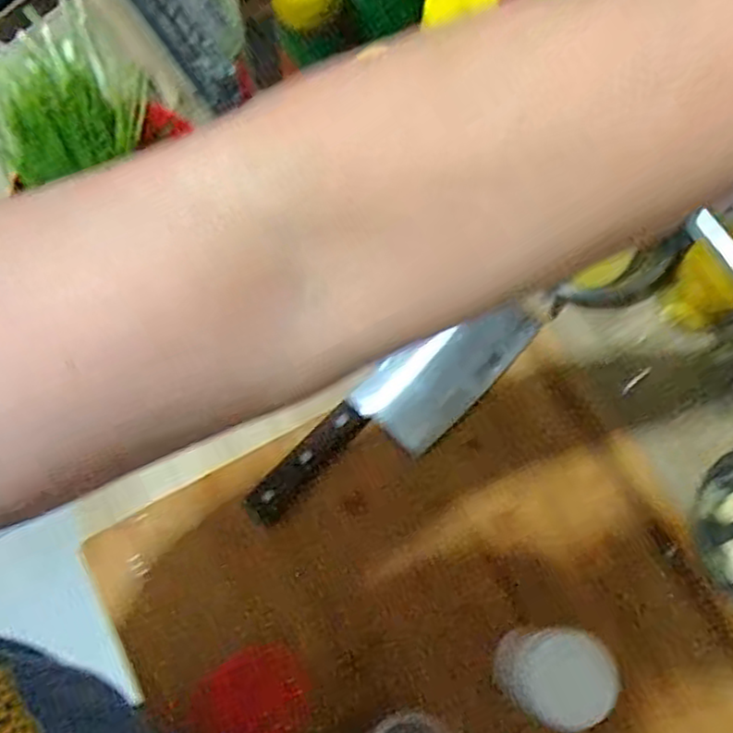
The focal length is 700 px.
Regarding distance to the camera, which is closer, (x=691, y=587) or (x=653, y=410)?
(x=691, y=587)

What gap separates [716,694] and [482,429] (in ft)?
0.851

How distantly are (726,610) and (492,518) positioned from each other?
0.184 meters

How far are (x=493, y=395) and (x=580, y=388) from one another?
0.083 meters

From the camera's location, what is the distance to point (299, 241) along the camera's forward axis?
0.172 m

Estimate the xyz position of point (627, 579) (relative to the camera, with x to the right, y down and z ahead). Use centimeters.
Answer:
(20.3, 16.5, 54.7)

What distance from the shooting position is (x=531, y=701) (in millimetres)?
443

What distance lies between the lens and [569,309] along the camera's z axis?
2.108 feet

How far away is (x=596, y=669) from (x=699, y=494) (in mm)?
192

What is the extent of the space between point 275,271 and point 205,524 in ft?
1.409

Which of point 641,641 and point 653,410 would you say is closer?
point 641,641

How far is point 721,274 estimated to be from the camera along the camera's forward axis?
2.032ft

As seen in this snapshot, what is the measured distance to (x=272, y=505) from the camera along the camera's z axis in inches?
22.27

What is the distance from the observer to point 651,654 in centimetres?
53.3

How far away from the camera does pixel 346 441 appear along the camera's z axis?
1.905ft

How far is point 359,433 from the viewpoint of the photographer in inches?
22.98

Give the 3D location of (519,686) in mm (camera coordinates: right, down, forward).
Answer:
(97, 204, 446)

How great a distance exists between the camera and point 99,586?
0.534 metres

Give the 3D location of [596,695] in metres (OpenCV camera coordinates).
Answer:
(0.144, 0.205, 0.437)

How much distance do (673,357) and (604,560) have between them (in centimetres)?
20.9

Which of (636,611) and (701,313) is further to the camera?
(701,313)

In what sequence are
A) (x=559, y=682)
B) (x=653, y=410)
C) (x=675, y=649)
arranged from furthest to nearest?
1. (x=653, y=410)
2. (x=675, y=649)
3. (x=559, y=682)

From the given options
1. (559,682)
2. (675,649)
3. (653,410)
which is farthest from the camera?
(653,410)
